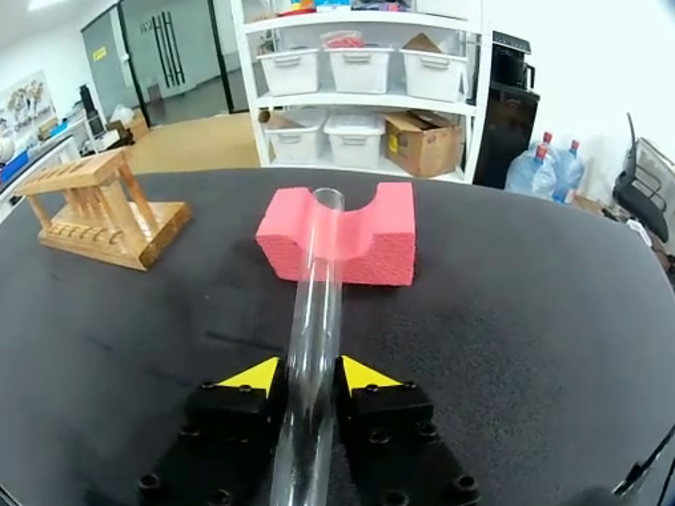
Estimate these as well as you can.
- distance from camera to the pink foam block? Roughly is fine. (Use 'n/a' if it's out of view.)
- approximately 14 cm
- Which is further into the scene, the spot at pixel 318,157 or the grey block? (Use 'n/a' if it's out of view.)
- n/a
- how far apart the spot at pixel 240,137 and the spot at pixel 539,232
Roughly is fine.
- approximately 270 cm
